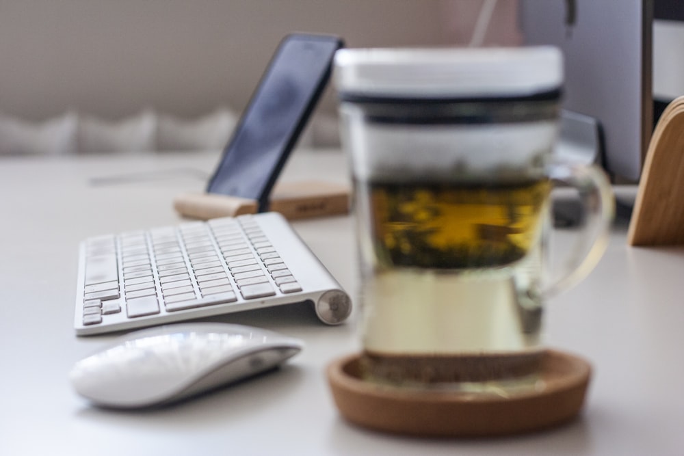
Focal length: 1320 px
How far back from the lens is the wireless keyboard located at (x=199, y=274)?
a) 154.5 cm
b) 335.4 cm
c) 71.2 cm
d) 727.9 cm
c
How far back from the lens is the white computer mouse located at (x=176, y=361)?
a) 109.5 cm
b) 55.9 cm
b
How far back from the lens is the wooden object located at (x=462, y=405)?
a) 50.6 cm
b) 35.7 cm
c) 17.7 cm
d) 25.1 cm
a
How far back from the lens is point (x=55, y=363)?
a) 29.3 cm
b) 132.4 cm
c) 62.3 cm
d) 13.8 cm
c
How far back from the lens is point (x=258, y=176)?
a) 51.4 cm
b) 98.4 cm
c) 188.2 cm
b
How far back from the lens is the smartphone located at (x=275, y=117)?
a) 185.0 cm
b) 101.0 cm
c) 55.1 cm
b
